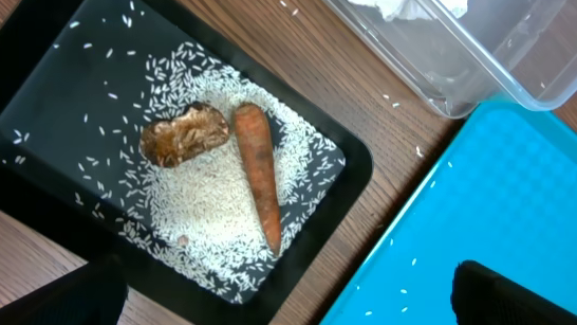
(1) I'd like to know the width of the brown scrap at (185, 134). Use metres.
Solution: 0.033 m.
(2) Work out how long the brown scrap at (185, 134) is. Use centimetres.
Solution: 6.6 cm.
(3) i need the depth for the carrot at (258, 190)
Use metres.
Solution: 0.270 m.
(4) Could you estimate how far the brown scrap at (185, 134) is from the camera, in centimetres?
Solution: 26.0 cm.
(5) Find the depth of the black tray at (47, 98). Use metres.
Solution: 0.263 m.
